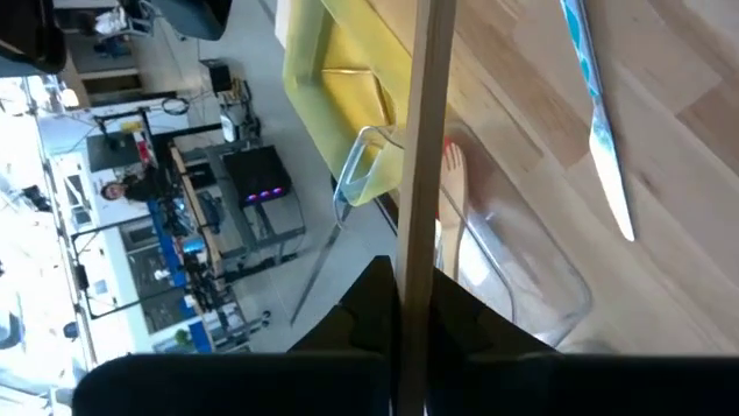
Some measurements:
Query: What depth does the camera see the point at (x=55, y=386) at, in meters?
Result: About 3.655 meters
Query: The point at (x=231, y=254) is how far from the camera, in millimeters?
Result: About 2810 millimeters
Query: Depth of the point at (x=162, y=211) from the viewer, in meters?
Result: About 3.285 meters
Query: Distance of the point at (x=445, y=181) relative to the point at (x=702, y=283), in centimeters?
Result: About 23.7 centimeters
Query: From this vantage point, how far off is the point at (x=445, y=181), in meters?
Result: About 0.423 meters
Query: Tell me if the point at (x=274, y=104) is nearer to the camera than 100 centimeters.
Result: Nope
